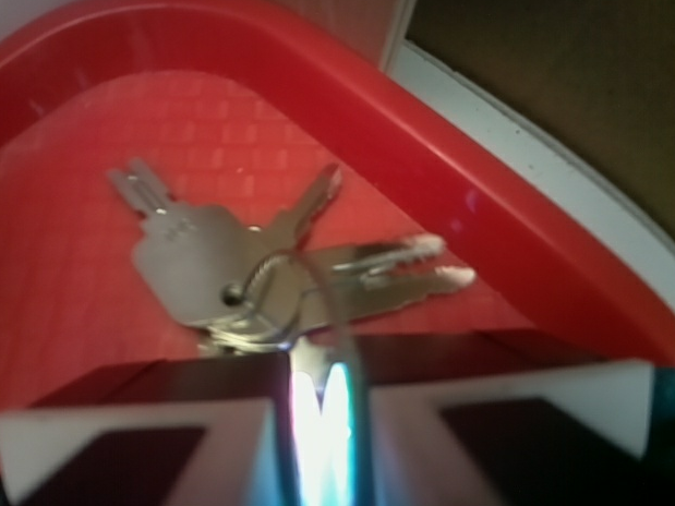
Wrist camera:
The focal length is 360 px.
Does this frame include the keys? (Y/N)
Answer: Y
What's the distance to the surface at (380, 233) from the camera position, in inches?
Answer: ~3.4 inches
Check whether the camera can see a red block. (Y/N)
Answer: N
